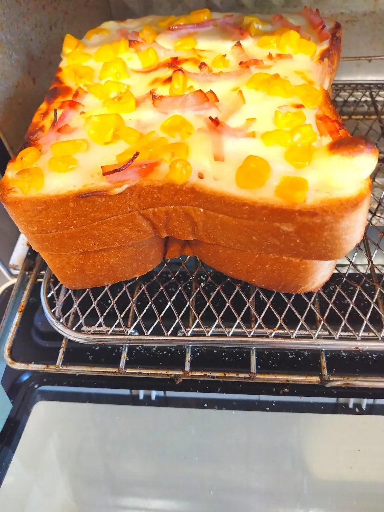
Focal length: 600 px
In this image, the depth of the orange corn piece at [253, 173] is roughly 0.218 m.
The orange corn piece at [253, 173] has a width of 0.011 m.
